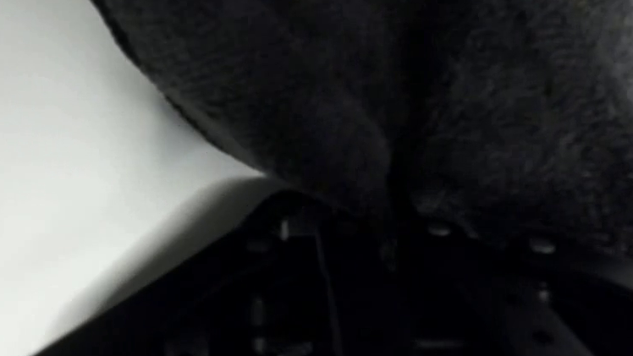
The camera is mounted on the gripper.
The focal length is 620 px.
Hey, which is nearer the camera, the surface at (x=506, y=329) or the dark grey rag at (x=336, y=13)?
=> surface at (x=506, y=329)
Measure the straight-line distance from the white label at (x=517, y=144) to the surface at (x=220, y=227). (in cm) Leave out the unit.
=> No white label in this image.
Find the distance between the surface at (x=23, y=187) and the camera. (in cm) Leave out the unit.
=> 16.3
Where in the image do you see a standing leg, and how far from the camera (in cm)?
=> Not in this picture.
